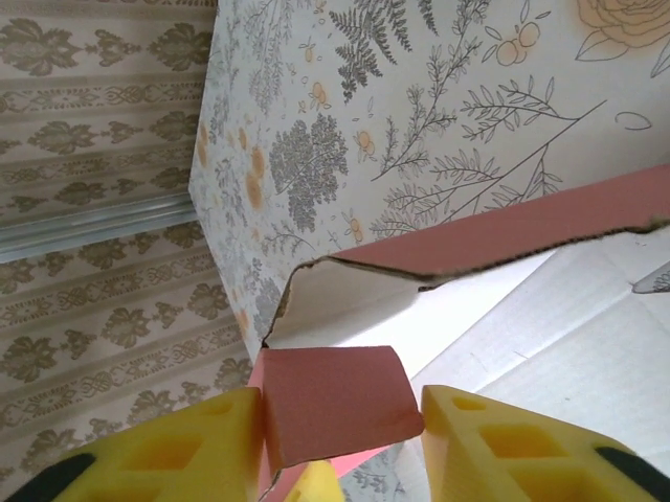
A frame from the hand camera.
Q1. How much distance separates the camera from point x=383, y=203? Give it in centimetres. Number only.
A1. 25.3

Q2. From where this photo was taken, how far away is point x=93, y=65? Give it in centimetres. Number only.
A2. 42.0

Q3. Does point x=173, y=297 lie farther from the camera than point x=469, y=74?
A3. Yes.

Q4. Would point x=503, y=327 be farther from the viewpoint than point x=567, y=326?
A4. Yes.

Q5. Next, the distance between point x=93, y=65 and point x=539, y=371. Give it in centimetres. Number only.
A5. 48.6

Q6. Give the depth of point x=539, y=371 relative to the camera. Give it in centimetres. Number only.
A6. 18.7

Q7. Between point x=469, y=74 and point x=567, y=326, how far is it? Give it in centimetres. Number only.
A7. 11.6

